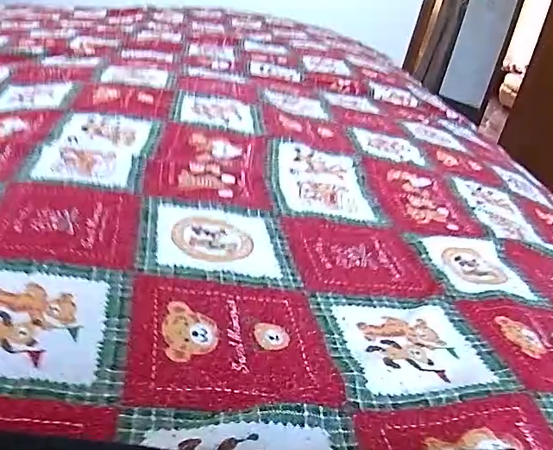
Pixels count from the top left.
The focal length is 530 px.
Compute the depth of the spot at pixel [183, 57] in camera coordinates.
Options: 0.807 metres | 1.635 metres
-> 0.807 metres
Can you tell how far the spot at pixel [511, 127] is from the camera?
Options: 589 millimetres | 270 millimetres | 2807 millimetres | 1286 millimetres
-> 2807 millimetres
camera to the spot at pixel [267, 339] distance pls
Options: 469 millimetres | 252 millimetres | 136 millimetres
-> 252 millimetres
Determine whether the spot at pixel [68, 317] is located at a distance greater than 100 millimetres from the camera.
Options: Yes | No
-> Yes
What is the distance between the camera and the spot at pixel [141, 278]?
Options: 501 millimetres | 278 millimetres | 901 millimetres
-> 278 millimetres
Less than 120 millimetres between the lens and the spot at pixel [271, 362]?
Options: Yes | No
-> No
